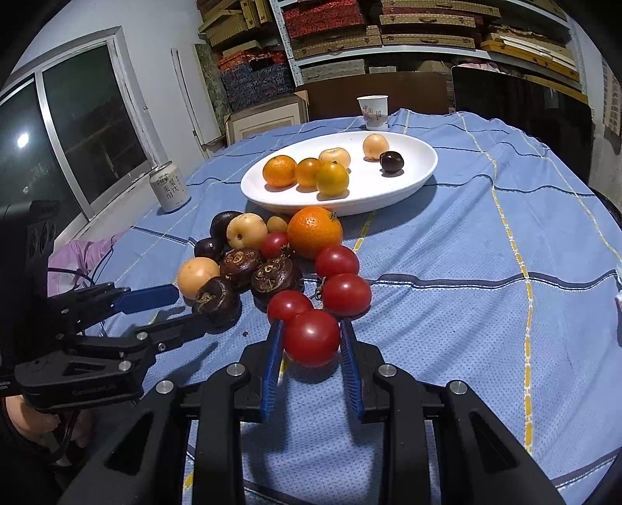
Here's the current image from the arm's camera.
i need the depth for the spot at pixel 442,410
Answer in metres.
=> That's 0.060 metres.
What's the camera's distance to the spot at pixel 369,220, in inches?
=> Estimated at 9.0 inches.
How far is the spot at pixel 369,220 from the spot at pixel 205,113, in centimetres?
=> About 169.2 centimetres.
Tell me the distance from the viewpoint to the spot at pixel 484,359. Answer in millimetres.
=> It's 104 millimetres away.
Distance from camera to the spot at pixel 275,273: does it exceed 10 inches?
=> No.
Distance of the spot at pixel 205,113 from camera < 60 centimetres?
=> No.
